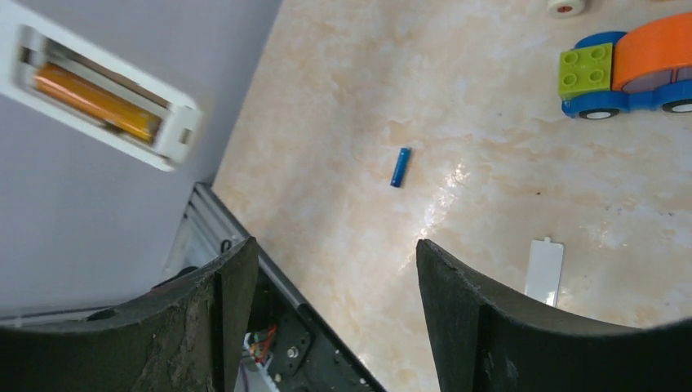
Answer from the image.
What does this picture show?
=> It shows a gripper's view of a beige surface with a small blue battery, a colorful toy vehicle and a white rectangular piece on it, beside a white compartment holding an orange-brown battery.
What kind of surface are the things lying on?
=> They are on a smooth beige surface with a mottled, marble-like pattern.
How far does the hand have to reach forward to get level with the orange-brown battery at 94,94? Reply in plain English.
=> The remaining forward travel before the fingers are even with the orange-brown battery at 94,94 is 2.9 centimetres.
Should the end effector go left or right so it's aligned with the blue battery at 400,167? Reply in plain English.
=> The side of the gripper that the blue battery at 400,167 is on is the right.
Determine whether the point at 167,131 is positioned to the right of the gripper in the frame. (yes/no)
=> No
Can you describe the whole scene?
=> A small blue battery lies on a beige, marble-patterned surface, with a white rectangular piece and a blue, green and orange toy vehicle to its right. At the upper left is a blurry white compartment holding an orange-brown battery. Two black gripper fingers reach in from the bottom, with some metal parts and wires at the lower left.
